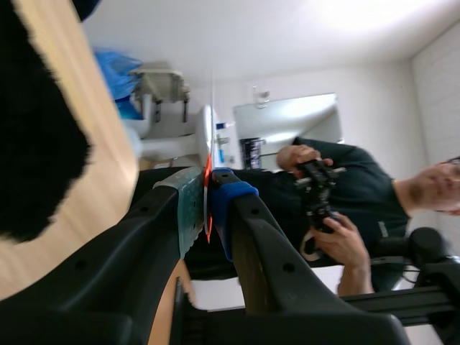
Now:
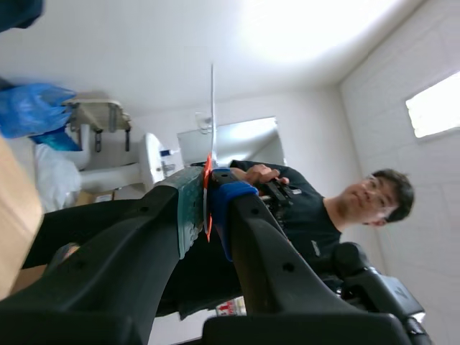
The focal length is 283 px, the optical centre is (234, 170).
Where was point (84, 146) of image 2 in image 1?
[145, 115]
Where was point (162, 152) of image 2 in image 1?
[217, 125]
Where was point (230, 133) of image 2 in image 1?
[285, 109]
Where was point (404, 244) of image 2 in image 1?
out of view
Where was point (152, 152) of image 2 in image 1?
[208, 124]
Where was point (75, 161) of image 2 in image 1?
[136, 129]
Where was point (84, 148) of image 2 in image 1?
[145, 117]
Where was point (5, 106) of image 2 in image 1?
hidden
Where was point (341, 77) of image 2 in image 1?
[415, 51]
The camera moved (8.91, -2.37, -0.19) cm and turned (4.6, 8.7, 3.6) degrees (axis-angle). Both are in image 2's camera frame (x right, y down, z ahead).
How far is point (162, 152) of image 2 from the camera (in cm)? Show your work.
Match in image 1: (217, 125)
Lens distortion: small
Corrected for the turn = (217, 125) rotated by (-4.6, -8.7, -3.6) degrees = (171, 150)
Parallax in x = 171 - 162 = 9 px, too small to triangulate
Estimated depth ≈ 254.8 cm
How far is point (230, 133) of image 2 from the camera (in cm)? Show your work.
Match in image 1: (285, 109)
Lens distortion: small
Corrected for the turn = (285, 109) rotated by (-4.6, -8.7, -3.6) degrees = (238, 132)
Parallax in x = 238 - 230 = 8 px, too small to triangulate
Estimated depth ≈ 275.1 cm
